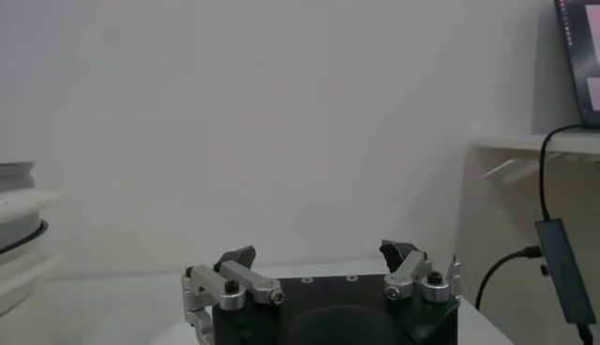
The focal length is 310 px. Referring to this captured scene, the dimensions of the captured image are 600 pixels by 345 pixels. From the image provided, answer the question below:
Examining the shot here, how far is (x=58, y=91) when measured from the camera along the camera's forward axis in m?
0.51

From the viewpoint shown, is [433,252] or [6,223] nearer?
[6,223]

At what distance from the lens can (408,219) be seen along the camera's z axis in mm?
615

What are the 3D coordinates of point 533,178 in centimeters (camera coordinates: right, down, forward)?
(41.1, 0.4, 54.9)

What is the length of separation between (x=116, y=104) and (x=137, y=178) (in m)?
0.13

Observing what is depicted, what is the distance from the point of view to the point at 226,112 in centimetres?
54.4

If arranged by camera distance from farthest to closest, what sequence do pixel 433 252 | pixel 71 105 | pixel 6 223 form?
pixel 433 252, pixel 71 105, pixel 6 223

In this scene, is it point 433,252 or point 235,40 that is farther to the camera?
point 433,252

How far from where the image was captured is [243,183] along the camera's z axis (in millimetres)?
568

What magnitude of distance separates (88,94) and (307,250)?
0.47 metres

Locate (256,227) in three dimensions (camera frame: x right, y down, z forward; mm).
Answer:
(-88, 96, 585)

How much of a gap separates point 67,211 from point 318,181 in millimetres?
450

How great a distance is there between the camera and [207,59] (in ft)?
1.72

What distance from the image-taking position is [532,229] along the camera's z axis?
1.960ft

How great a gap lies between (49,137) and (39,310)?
315 millimetres

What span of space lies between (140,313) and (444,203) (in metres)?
0.56

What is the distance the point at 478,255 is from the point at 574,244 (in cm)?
15.6

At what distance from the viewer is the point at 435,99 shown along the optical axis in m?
0.58

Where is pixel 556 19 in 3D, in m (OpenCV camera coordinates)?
(0.472, -0.293, 0.576)

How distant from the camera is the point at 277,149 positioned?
56.4 cm

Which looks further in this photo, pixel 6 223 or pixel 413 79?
pixel 413 79

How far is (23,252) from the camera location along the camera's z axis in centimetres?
29.7

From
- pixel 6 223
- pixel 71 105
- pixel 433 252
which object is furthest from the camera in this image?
pixel 433 252
